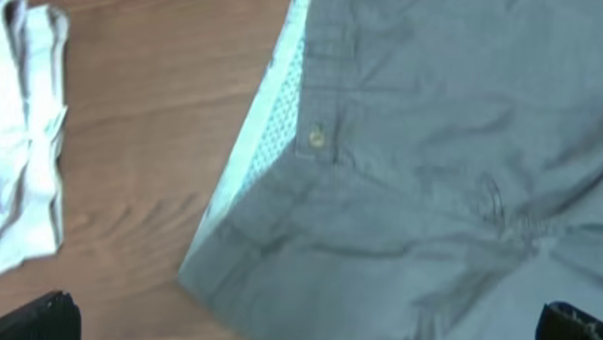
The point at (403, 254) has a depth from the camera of 17.8 inches.
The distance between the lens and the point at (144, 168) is 18.4 inches.
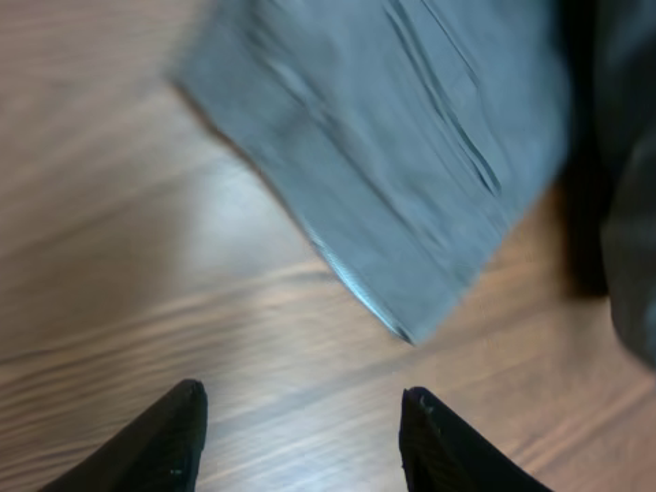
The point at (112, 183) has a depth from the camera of 8.6 inches.
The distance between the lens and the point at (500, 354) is 11.7 inches.
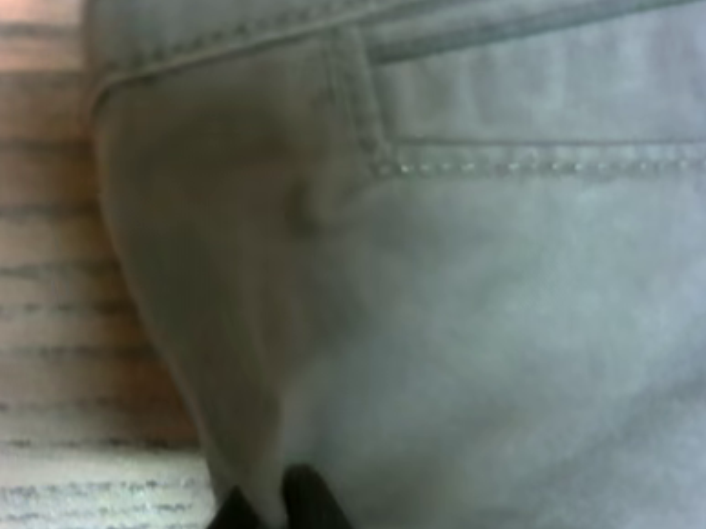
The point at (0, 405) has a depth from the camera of 3.7 inches.
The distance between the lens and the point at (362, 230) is 4.0 inches.
